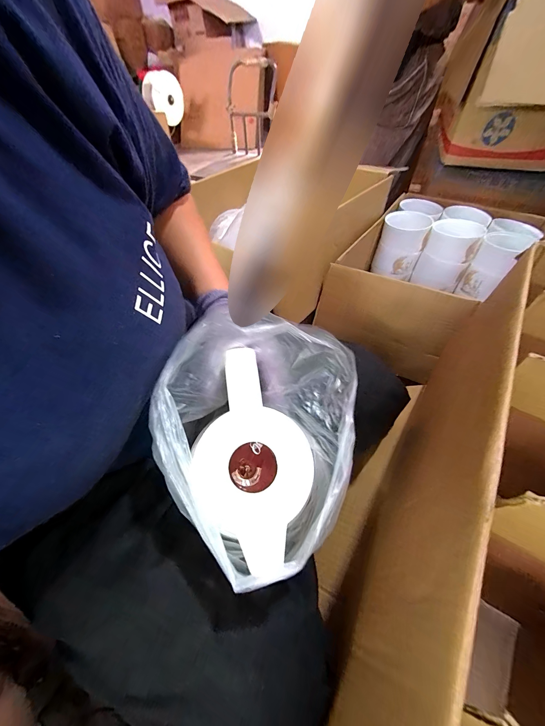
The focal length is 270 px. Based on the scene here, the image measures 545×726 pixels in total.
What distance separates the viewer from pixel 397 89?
3.235 ft

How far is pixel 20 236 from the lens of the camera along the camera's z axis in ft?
0.47

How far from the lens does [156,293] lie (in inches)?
8.51

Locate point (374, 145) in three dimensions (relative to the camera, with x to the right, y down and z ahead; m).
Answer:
(0.387, -0.826, 1.053)

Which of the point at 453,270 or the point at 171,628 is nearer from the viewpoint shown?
the point at 171,628

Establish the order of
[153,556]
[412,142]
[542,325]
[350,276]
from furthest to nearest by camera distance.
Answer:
[412,142] > [350,276] > [542,325] > [153,556]

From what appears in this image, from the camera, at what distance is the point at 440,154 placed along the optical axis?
37.31 inches

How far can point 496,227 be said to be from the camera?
852mm

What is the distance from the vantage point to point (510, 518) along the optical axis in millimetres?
169

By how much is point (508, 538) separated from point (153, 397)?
27.2cm

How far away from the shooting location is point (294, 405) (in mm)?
232

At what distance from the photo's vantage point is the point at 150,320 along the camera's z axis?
209 millimetres

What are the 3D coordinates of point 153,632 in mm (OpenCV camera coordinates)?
(-86, 195, 193)

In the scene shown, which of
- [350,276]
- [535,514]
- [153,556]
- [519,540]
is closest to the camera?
[535,514]

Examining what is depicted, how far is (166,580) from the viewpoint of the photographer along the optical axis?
8.19 inches

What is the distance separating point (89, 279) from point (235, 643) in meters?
0.27

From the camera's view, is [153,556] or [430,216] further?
[430,216]

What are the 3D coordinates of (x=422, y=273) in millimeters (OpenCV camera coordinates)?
(498, -296, 919)

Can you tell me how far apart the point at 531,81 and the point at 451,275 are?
1.922ft

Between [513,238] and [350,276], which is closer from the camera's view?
[350,276]

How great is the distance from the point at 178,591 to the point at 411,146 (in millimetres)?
1365

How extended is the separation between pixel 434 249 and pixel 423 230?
0.07 metres

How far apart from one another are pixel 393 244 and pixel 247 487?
2.991 feet
